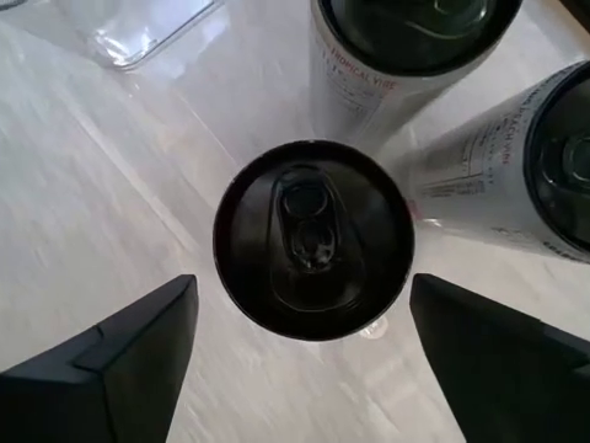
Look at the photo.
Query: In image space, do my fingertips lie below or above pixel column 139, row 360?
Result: The fingertips appear above pixel column 139, row 360 in the frame.
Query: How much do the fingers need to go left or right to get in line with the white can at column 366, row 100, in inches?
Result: It's 0.8 in to the right.
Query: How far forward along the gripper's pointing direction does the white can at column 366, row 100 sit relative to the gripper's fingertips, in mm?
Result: 42 mm or so.
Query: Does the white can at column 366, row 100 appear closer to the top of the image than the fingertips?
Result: Yes.
